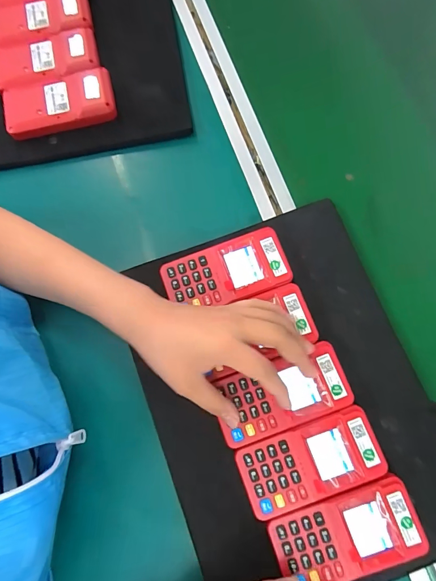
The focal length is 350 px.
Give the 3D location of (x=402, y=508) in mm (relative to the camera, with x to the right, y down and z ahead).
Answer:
(153, 181, 293)

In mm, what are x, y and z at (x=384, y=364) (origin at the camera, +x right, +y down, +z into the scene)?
(158, 71, 337)

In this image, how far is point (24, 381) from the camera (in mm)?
271

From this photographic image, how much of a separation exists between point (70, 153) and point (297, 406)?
374 mm

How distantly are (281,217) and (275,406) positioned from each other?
19.5 cm

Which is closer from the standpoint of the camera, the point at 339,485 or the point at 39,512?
the point at 39,512

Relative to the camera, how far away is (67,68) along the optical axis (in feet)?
1.352

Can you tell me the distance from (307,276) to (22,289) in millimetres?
277

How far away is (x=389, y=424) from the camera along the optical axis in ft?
1.079

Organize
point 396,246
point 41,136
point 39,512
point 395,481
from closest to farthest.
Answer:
1. point 39,512
2. point 395,481
3. point 41,136
4. point 396,246

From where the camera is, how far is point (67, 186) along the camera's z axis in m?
0.438

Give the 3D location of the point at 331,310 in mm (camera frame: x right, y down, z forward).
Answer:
(116, 20, 360)

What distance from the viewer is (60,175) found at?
0.429m

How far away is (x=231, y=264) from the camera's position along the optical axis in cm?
35.3

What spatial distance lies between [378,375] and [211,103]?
14.06 inches

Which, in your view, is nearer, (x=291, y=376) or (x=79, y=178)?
(x=291, y=376)

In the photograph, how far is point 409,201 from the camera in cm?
69.2

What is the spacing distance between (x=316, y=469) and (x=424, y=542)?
9.9cm

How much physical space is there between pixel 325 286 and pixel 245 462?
0.187 meters

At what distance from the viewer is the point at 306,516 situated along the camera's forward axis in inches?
11.72

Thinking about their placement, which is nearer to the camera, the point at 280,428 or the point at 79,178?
the point at 280,428

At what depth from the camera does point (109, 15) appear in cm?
46.1

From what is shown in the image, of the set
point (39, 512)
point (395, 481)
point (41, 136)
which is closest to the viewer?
point (39, 512)
